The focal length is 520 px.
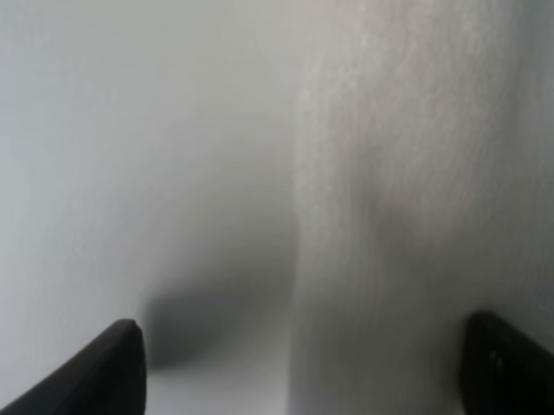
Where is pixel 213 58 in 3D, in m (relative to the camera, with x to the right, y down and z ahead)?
(-0.014, -0.032, 0.115)

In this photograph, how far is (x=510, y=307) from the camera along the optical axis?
121 mm

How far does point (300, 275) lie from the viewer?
12.0cm

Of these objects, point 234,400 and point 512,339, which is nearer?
point 512,339

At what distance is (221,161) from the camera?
120 millimetres

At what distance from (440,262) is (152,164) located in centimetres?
6.8

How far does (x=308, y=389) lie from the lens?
0.413ft

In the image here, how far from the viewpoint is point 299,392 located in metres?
0.126

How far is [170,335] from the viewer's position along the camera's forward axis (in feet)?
0.421

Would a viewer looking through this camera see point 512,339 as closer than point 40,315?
Yes

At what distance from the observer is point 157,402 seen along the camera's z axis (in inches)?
5.19

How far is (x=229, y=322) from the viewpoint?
0.422 feet

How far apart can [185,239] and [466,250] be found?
0.210ft

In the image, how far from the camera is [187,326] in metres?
0.128

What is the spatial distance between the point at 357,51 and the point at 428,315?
0.061m

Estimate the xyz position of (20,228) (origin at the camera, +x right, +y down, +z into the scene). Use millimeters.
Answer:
(-58, 5, 121)

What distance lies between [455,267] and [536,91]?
0.134ft

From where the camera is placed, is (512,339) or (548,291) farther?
(548,291)

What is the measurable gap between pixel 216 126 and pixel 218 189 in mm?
15

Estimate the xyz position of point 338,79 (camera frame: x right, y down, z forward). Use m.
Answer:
(0.013, -0.027, 0.113)

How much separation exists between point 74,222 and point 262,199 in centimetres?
4.3
